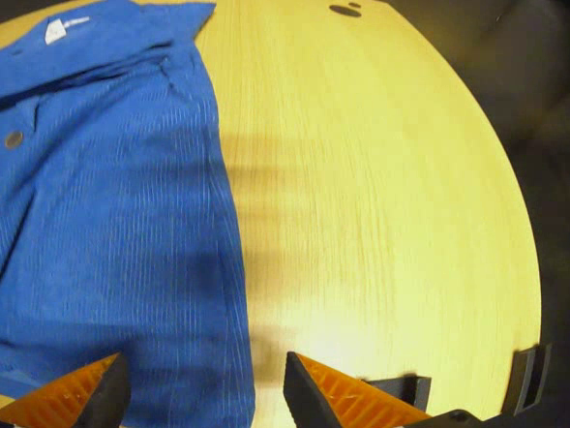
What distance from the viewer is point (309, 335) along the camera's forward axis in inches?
7.50

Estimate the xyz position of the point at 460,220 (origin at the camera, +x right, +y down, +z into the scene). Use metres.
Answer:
(0.168, 0.001, 0.260)

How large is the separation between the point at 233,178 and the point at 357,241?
10.6 centimetres

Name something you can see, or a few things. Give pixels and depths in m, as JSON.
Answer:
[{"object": "bare wooden bench", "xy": [385, 211], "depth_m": 0.244}]

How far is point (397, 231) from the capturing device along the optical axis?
0.780 feet

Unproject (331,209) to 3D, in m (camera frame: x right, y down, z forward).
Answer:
(0.036, -0.004, 0.234)

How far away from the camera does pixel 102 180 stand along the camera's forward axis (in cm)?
20.6

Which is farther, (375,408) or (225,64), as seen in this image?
(225,64)

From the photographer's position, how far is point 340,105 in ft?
0.964

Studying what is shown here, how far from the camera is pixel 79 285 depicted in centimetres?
16.9

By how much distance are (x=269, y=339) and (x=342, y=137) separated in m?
0.199

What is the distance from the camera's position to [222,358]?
167 mm

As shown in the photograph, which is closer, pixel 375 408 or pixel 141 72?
pixel 375 408

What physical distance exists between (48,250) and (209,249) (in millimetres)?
120

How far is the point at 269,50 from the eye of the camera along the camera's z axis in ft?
1.066

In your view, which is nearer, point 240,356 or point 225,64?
point 240,356

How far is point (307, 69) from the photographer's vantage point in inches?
12.44

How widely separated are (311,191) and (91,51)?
293mm
